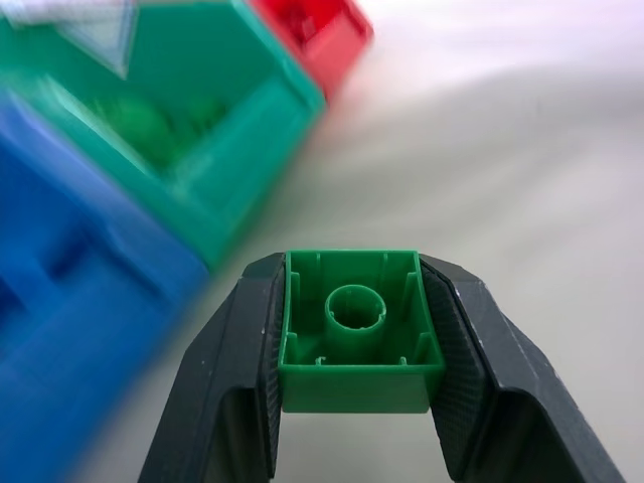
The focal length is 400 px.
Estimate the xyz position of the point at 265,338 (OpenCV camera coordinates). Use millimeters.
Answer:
(-9, 16, 66)

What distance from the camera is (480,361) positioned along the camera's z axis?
62 millimetres

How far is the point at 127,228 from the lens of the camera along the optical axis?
0.112m

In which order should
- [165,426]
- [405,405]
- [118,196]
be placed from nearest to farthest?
[165,426]
[405,405]
[118,196]

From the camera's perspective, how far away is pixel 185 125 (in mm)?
210

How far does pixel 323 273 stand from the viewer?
94 mm

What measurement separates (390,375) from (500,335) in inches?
0.80

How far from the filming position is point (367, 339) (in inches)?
3.33

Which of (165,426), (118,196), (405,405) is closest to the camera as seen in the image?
(165,426)

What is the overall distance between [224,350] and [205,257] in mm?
63

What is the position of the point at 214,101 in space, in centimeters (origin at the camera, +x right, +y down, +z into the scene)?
(-5.3, -7.2, 19.9)

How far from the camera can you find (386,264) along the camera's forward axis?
0.301ft

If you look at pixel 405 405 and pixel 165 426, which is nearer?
pixel 165 426

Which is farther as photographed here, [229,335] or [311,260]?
[311,260]

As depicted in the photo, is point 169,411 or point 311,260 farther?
point 311,260

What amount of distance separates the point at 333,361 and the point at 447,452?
0.029m

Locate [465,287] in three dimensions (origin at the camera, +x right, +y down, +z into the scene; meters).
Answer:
(0.027, 0.008, 0.075)

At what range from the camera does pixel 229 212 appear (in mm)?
138

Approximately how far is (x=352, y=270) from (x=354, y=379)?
28mm

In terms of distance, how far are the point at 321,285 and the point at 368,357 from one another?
0.066ft

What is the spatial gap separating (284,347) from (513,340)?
0.040 metres

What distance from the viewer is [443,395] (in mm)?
73

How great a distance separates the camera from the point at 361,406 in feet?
0.260
